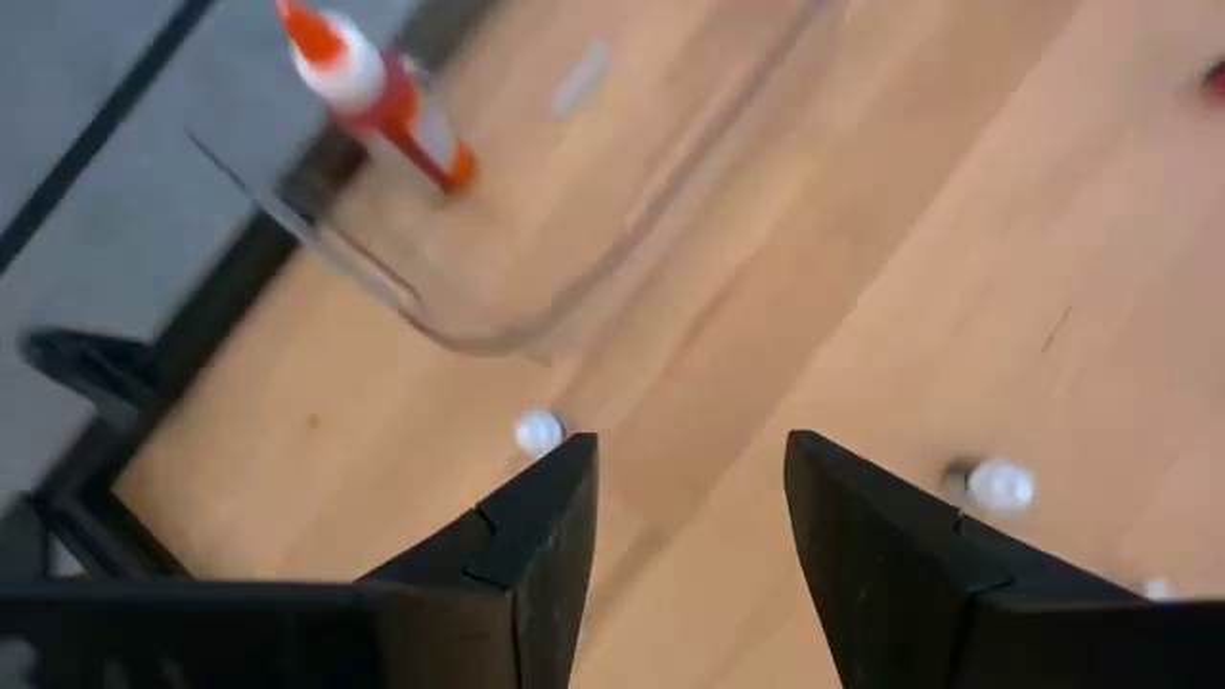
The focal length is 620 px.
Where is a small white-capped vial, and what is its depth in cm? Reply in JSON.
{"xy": [540, 431], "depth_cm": 28.9}
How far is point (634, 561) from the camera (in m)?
0.28
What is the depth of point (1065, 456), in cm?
26.5
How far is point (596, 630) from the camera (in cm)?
27.4
